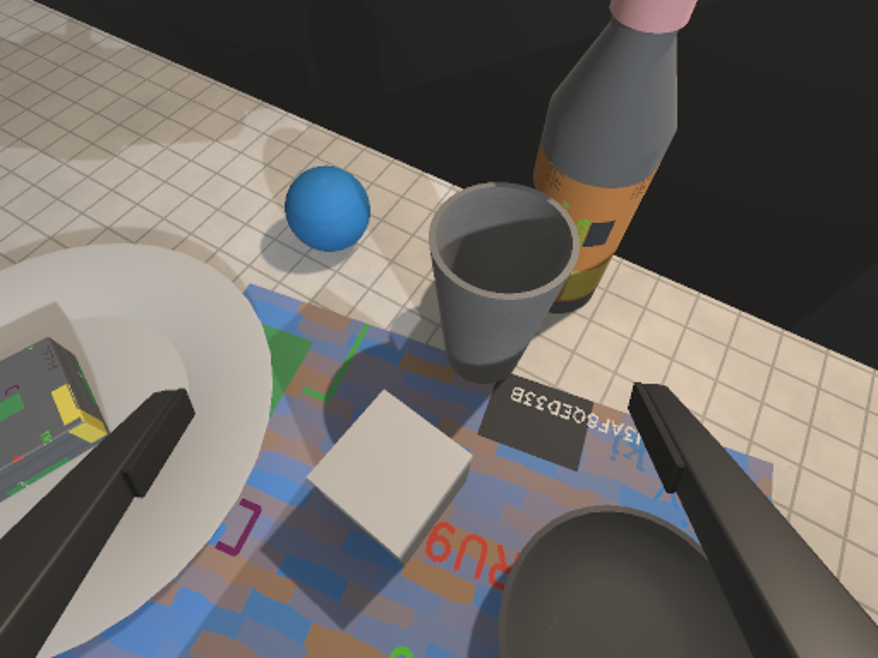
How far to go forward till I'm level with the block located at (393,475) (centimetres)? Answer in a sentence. For the fingertips to be even with the block located at (393,475), the arm must advance 6.0 centimetres.
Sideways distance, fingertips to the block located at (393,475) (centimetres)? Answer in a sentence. To be in line with the block located at (393,475), the fingertips should slide 1.4 centimetres left.
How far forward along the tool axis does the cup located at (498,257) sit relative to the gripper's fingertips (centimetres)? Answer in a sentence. Depth-wise, along the approach, the cup located at (498,257) lies in front of the fingers by 16.0 centimetres.
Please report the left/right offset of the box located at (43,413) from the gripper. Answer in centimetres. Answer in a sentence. To be in line with the box located at (43,413), the fingertips should slide 20.2 centimetres left.
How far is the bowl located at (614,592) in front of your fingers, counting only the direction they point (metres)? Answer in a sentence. For the fingertips to be even with the bowl located at (614,592), the arm must advance 0.044 metres.
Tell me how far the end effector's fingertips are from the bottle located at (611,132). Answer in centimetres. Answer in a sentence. Right now, the bottle located at (611,132) is 15.7 centimetres from the gripper tips.
